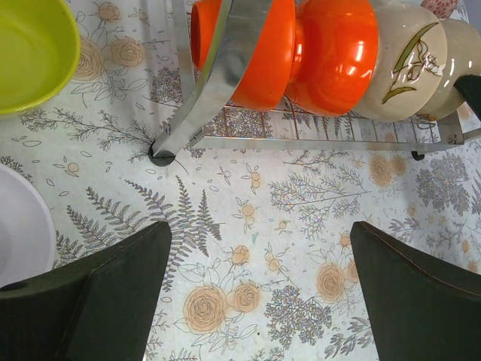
[request] State whether the yellow-green bowl at pixel (11, 36) appears left or right of the gripper.
[reply] left
[request] How much reach is still needed along the approach axis to get level with the orange bowl at pixel (257, 95)? Give it in centimeters. Leave out the unit.
[reply] 12.3
[request] fingertips to the yellow-green bowl at pixel (11, 36), forward component along the gripper's axis only? Give it in centimeters. Leave out the unit.
[reply] 15.2
[request] In which direction and by how much should the end effector translate sideways to align with the orange bowl at pixel (257, 95)? Give it in centimeters. Leave out the unit. Positive means right.
[reply] -0.5
[request] Left or right of the gripper: the white bowl at pixel (1, 229)?
[reply] left
[request] Distance between end-effector fingertips and the beige bowl at pixel (464, 61)? Give it in centimeters. Leave out the unit.
[reply] 29.7
